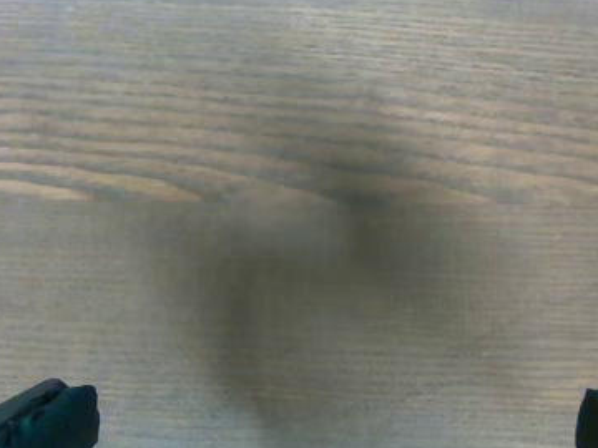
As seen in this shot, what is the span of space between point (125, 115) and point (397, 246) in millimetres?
177

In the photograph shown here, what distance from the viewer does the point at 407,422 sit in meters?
0.253

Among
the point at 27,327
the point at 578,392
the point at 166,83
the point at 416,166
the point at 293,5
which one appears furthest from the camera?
the point at 293,5

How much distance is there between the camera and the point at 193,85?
0.333 metres

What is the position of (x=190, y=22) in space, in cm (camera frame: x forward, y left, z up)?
(35.2, 6.9, 13.0)

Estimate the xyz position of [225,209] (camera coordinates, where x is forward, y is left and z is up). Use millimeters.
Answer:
(299, 40, 8)

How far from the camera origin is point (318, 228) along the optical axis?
11.55 inches

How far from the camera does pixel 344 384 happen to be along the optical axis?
0.855 ft

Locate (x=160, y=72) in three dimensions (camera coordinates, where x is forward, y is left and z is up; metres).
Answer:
(0.337, 0.084, 0.093)

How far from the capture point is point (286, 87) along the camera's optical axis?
330mm

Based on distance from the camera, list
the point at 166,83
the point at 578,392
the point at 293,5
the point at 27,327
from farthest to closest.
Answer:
the point at 293,5
the point at 166,83
the point at 27,327
the point at 578,392

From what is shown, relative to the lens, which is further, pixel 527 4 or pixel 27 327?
pixel 527 4

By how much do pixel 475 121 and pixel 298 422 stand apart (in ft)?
0.650

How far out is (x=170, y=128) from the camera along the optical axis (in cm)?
32.1

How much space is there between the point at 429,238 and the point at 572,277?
0.259 ft

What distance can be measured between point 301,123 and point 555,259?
0.533 feet

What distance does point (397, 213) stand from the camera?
0.296 m

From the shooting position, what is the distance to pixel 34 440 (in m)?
0.083

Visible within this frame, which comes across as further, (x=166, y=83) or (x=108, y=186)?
(x=166, y=83)

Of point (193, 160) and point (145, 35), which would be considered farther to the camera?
point (145, 35)

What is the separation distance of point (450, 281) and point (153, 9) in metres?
0.255

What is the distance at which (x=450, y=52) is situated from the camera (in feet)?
1.108

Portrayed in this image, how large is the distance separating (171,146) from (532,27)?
0.245 meters
